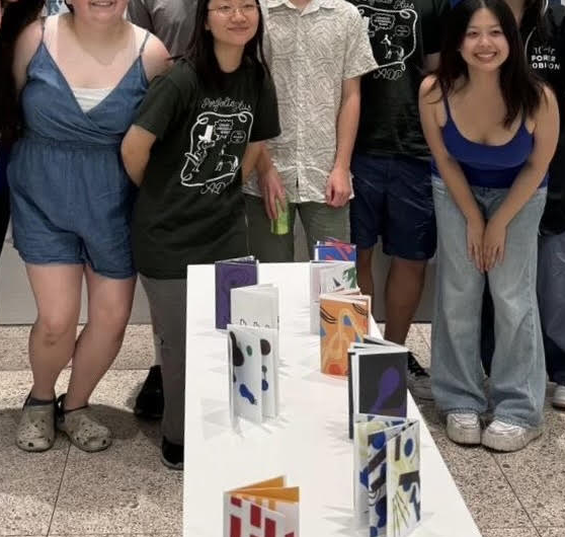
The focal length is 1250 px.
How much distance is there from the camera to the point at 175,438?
355cm

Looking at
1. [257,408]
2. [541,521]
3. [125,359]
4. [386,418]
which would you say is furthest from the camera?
[125,359]

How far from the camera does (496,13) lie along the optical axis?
11.4 feet

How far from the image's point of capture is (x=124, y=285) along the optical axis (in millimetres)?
3637

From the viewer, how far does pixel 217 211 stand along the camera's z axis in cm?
347

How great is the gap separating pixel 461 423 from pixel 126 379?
1.29m

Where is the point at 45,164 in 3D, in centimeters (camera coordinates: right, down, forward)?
(-67, -29, 349)

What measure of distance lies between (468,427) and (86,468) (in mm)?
1136

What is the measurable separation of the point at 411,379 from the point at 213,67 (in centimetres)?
151

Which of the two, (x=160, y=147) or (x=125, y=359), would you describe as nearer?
(x=160, y=147)

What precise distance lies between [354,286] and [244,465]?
745mm

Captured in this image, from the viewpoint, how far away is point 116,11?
339 centimetres

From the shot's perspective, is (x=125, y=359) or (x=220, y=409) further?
(x=125, y=359)

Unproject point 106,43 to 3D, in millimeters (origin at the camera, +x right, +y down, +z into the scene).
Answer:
(-491, -629, 3452)

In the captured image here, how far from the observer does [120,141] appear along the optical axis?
3.50m

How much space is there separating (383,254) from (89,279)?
124 cm

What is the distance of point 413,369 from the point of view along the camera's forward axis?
442 centimetres

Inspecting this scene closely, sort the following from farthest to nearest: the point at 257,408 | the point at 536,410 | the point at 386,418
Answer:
the point at 536,410 → the point at 257,408 → the point at 386,418

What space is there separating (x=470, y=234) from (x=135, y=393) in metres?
1.33

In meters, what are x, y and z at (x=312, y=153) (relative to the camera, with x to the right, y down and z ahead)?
(0.09, -0.36, 3.90)

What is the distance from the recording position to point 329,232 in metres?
3.95

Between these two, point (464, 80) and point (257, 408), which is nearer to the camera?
point (257, 408)

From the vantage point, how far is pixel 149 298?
3.57 metres
